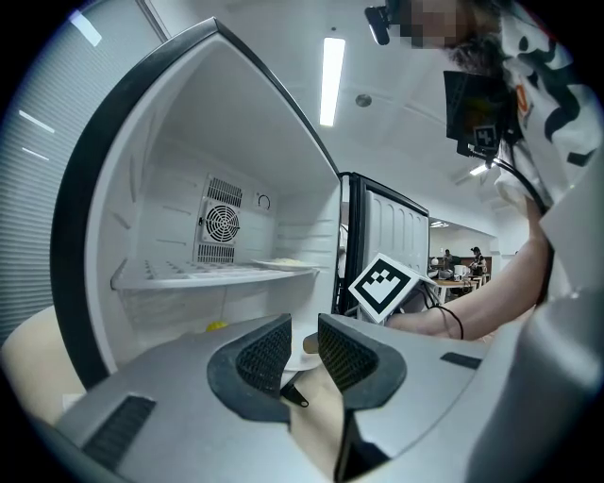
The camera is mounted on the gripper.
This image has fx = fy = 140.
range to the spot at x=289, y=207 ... 16.2 in
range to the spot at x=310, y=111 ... 78.4 in
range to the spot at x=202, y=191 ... 9.6 in
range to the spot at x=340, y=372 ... 2.9 in
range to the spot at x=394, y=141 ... 89.7 in
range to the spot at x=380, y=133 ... 87.0 in
